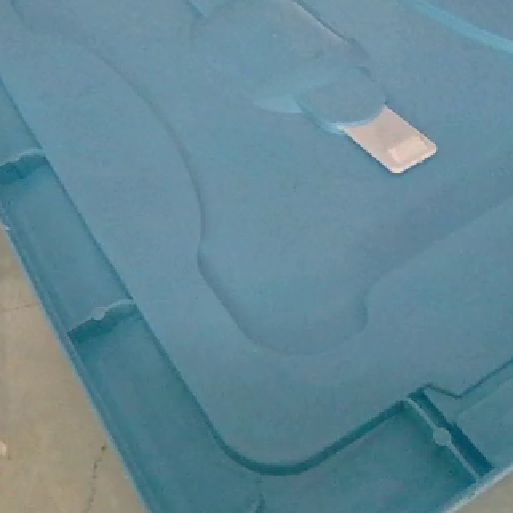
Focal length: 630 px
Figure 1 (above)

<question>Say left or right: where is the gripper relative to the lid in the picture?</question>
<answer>Left.</answer>
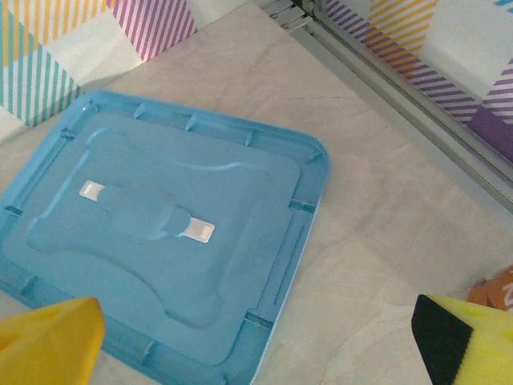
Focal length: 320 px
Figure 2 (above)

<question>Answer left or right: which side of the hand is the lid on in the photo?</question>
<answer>Left.</answer>
